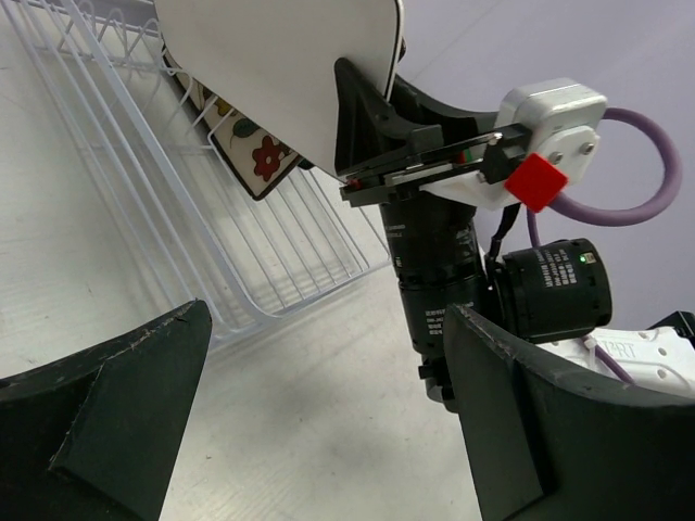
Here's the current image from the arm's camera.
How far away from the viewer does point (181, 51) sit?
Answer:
0.383 m.
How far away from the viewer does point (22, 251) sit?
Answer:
0.290 m.
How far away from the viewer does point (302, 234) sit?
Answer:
0.513 m.
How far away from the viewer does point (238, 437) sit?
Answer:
0.336 m.
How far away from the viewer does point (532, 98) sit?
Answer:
0.177 m.
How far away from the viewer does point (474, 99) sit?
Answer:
0.919 m.
